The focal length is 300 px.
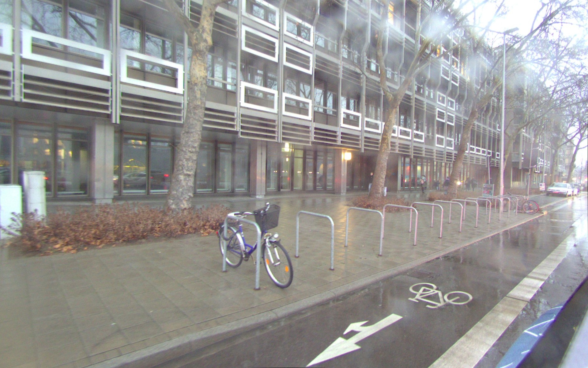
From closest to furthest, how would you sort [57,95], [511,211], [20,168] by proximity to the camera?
[57,95] → [20,168] → [511,211]

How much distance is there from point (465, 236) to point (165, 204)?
818cm

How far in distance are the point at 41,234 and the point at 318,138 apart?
15.0 metres

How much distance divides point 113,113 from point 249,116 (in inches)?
260

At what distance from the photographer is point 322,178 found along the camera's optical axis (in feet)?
92.2

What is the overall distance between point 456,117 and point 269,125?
25149 millimetres

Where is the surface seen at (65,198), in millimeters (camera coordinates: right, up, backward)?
(-9178, -702, -12415)

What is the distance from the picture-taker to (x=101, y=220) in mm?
5818

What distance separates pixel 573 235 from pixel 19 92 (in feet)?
55.5

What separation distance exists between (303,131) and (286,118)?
2738 millimetres

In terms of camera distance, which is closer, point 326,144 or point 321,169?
point 326,144

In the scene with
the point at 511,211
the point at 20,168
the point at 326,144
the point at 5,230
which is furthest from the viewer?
the point at 326,144

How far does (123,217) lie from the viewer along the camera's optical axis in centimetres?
646

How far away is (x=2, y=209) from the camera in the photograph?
593 centimetres

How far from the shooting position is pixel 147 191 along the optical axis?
15.3 m

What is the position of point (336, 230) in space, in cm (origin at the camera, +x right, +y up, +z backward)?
(125, -129, -825)

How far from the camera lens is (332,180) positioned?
27.3m

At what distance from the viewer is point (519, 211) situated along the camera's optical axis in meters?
14.1

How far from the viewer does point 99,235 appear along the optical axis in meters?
5.99

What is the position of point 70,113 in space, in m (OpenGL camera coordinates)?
(-7.74, 2.25, -10.70)

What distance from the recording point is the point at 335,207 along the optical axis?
1332 cm

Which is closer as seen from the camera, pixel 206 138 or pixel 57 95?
pixel 57 95

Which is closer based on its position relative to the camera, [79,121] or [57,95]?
[57,95]
